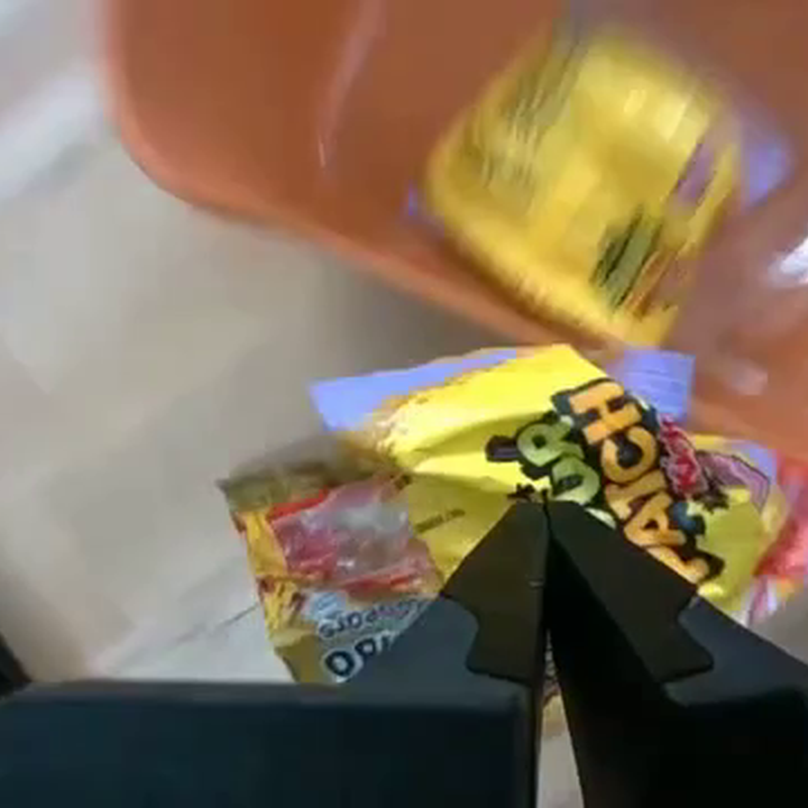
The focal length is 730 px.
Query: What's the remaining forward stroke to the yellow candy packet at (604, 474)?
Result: The yellow candy packet at (604, 474) is 1.5 cm ahead.
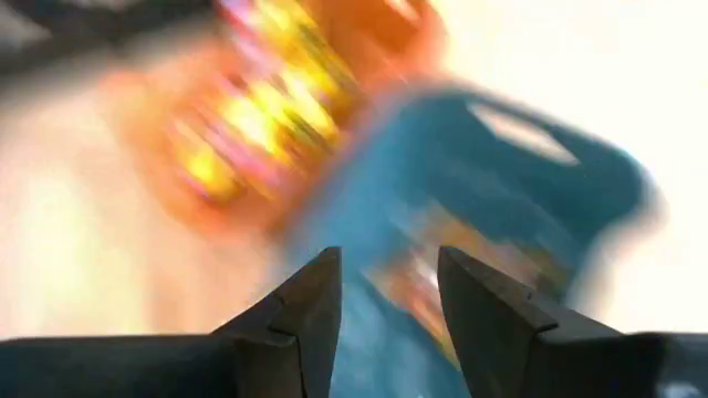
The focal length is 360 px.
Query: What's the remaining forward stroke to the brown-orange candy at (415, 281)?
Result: The brown-orange candy at (415, 281) is 11.2 cm ahead.
